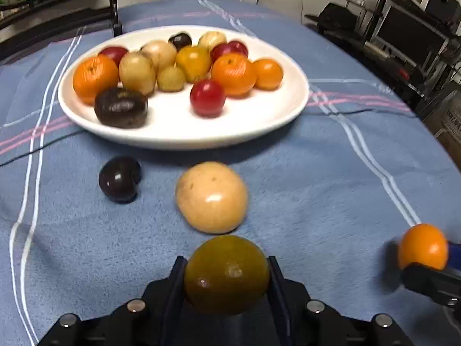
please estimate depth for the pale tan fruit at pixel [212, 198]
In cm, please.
13.1

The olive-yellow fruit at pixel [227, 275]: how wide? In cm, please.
3.9

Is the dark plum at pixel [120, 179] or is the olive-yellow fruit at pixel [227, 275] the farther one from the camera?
dark plum

